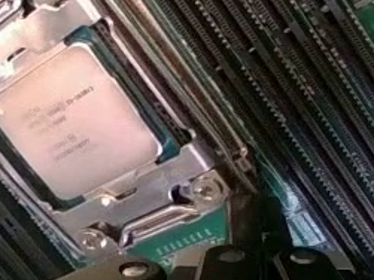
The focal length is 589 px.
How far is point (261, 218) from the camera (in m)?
0.139
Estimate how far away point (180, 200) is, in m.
0.168
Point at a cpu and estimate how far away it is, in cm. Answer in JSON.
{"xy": [78, 119], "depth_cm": 16.3}
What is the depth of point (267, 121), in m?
0.150
